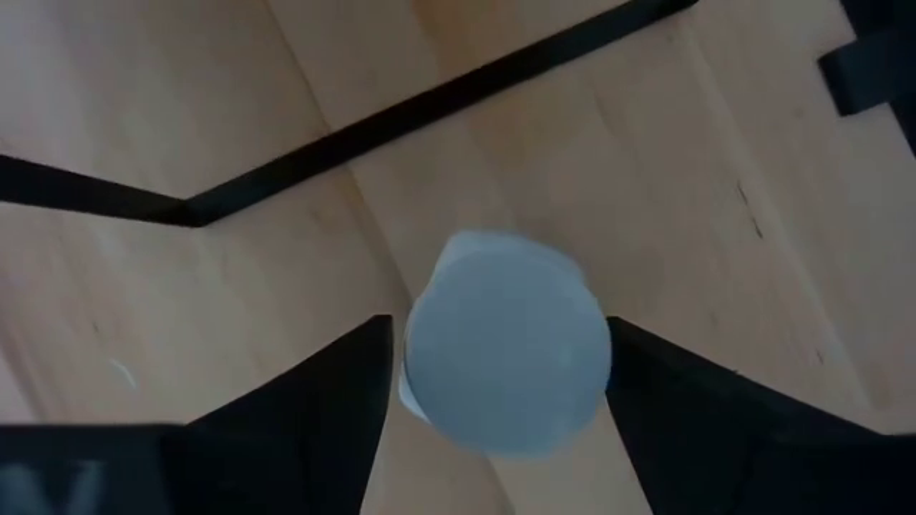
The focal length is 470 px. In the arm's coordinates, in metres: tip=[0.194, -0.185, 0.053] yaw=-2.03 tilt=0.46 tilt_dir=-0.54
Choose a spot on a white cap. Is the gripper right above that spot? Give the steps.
White cap: pixel (504, 344)
Going straight down, the gripper lands at: (504, 342)
Error right in the picture: about -0.003 m
Error up in the picture: about 0.002 m
Picture right, in the arm's axes = (cos(yaw), sin(yaw)) = (cos(-2.03), sin(-2.03)) = (-0.443, -0.896)
Picture up, in the arm's axes = (-sin(yaw), cos(yaw)) = (0.896, -0.443)
Move = error right * picture right + error up * picture up = -0.003 * (-0.443, -0.896) + 0.002 * (0.896, -0.443) = (0.003, 0.002) m
Goal = tip + move = (0.194, -0.185) + (0.003, 0.002) = (0.197, -0.183) m
Distance to move = sqrt(0.003^2 + 0.002^2) = 0.004 m
Lined up (within 0.02 m)? 0.004 < 0.02, so yes
